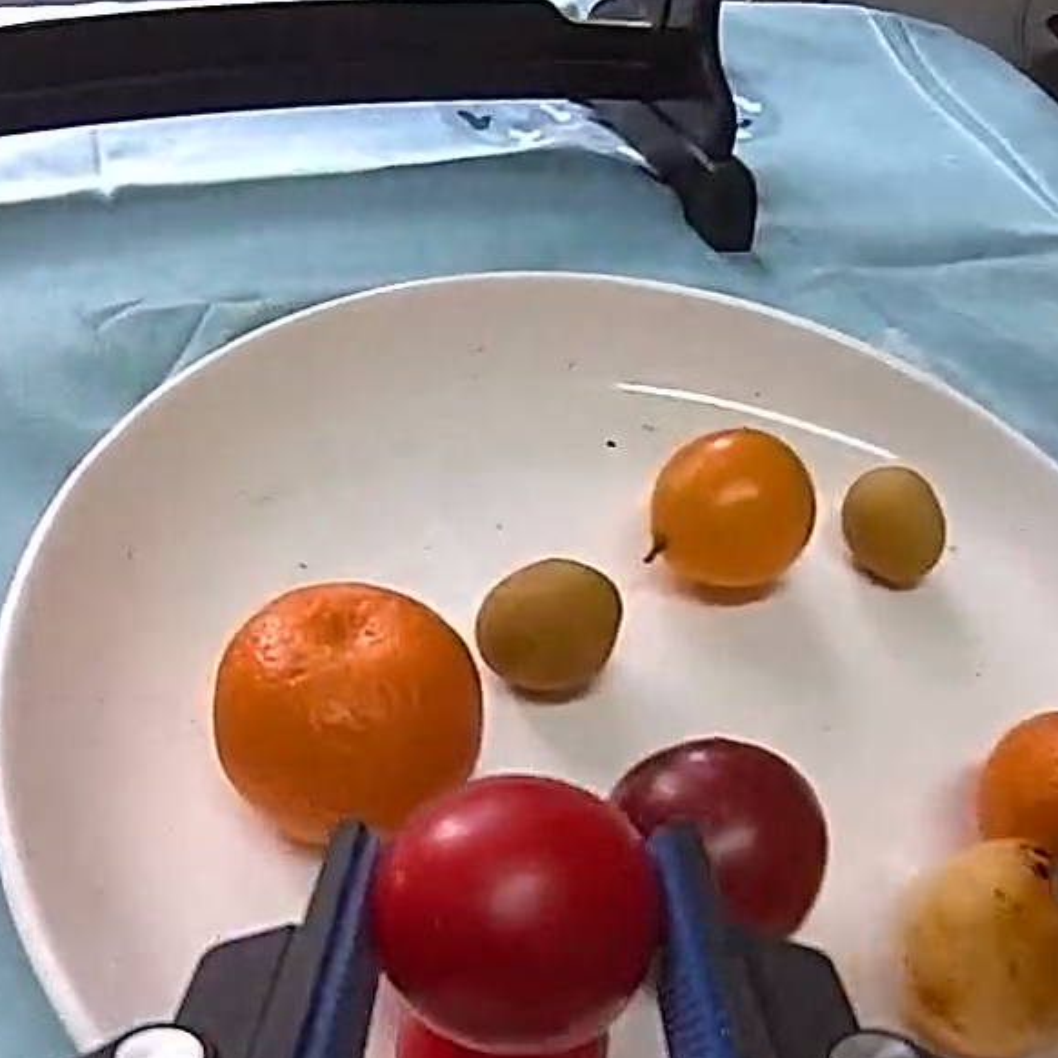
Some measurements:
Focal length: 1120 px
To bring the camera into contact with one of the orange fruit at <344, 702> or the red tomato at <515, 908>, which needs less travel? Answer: the red tomato
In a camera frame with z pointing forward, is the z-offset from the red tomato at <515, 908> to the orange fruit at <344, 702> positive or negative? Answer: positive
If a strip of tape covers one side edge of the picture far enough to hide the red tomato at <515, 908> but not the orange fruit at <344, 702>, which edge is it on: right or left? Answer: right
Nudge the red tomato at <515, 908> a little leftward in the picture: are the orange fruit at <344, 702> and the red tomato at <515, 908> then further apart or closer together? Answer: closer together
